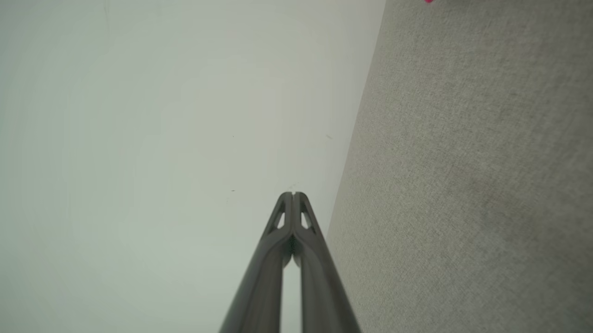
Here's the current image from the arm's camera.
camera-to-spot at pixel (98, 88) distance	17.6 inches.
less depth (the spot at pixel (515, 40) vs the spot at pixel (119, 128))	The spot at pixel (515, 40).
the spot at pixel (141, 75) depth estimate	17.7 inches.
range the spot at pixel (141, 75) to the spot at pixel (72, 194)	13.4 inches.
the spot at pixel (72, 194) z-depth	20.5 inches.
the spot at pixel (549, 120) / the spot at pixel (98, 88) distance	25.0 inches.
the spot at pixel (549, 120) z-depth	4.0 inches.
